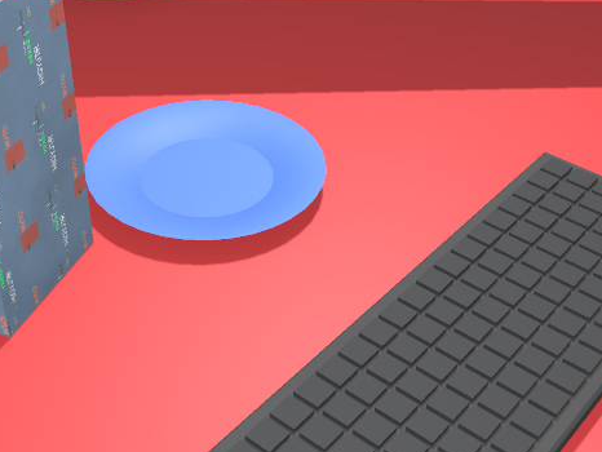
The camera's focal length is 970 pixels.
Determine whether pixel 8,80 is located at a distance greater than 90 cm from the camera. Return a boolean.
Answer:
False
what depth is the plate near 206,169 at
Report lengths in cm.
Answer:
67.2 cm
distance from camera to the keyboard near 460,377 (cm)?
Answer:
51.3 cm
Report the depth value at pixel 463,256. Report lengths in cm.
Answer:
59.2 cm
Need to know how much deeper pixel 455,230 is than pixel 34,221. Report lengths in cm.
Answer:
9.9 cm
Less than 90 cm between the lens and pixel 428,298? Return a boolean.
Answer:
True
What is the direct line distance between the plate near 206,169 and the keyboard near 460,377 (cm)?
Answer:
24.8 cm
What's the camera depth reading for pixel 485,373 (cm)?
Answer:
51.6 cm
